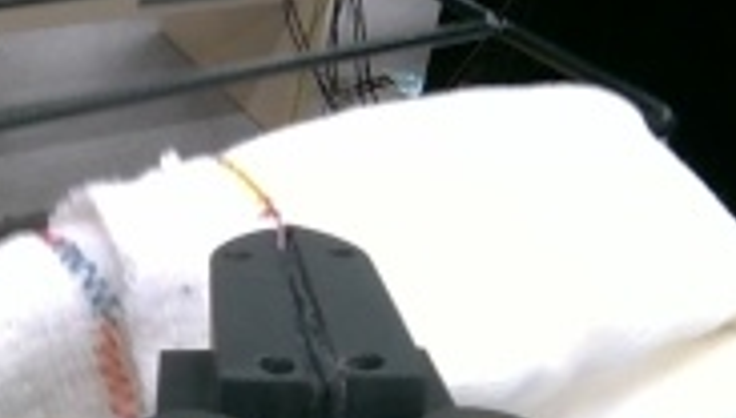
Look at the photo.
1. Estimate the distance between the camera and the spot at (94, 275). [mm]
102mm
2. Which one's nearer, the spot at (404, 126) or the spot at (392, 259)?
the spot at (392, 259)
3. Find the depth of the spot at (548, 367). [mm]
118mm
